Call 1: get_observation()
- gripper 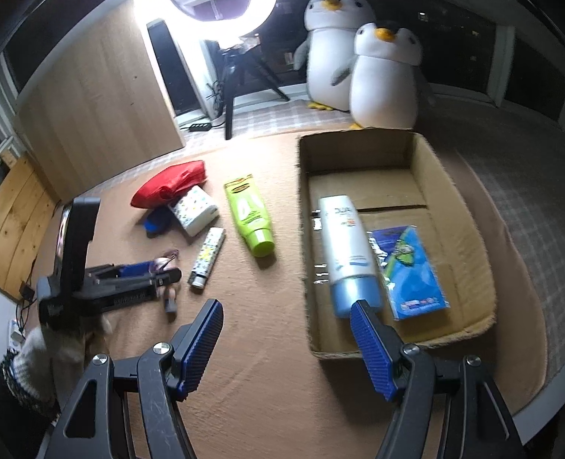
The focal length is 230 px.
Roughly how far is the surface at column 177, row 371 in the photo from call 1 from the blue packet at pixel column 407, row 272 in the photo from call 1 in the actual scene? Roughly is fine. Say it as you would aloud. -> two hundred fifteen millimetres
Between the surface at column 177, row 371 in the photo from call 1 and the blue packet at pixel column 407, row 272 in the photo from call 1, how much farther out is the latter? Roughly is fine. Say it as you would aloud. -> one hundred forty millimetres
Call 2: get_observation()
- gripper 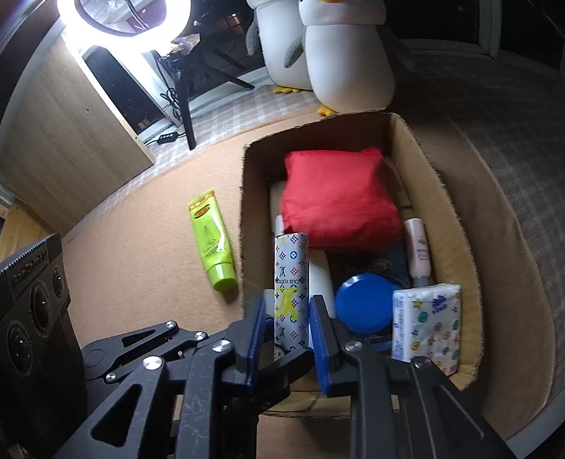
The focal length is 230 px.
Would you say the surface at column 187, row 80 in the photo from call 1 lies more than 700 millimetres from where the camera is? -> no
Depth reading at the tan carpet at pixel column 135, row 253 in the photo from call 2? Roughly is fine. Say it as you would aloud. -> three hundred twenty-eight millimetres
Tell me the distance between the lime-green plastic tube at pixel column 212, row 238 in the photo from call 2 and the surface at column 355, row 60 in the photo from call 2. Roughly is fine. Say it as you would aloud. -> two hundred seventy-three millimetres
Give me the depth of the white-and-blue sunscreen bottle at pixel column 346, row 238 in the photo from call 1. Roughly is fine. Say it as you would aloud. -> two hundred eighteen millimetres
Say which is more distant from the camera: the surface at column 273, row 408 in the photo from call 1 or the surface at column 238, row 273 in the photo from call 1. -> the surface at column 238, row 273 in the photo from call 1
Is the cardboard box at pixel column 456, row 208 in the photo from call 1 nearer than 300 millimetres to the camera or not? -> yes
